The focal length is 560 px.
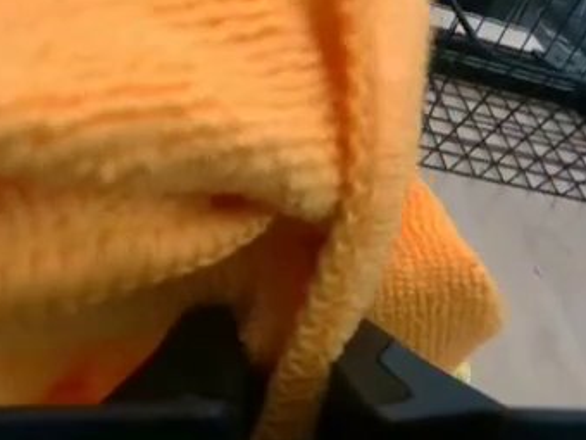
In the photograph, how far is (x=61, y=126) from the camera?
6.1 centimetres

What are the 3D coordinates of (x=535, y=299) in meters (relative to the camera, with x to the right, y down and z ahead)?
(0.170, 0.056, 0.430)

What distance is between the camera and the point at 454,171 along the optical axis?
19.73 inches

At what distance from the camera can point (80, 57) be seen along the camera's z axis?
0.210ft

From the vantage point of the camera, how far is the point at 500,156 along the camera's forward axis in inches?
21.43

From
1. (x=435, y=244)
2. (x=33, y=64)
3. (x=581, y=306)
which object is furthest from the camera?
(x=581, y=306)

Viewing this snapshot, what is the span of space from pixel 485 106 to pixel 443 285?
0.538m

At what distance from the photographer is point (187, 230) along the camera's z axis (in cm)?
7.0

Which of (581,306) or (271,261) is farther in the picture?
(581,306)

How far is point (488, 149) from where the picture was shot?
546 mm

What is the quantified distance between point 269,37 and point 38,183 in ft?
0.114

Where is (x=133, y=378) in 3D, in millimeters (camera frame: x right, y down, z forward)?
(-18, 18, 62)

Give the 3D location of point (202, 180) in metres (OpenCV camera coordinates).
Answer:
(-0.011, -0.005, 0.068)

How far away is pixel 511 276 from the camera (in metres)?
0.436

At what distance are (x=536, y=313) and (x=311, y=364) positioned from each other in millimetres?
387

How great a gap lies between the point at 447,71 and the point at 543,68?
12.6 centimetres

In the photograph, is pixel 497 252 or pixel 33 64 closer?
pixel 33 64

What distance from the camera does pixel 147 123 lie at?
0.210ft

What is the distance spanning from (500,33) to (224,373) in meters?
0.735

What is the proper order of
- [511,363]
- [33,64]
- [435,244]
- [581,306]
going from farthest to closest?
[581,306] > [511,363] > [435,244] > [33,64]

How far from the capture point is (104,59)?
0.065 meters
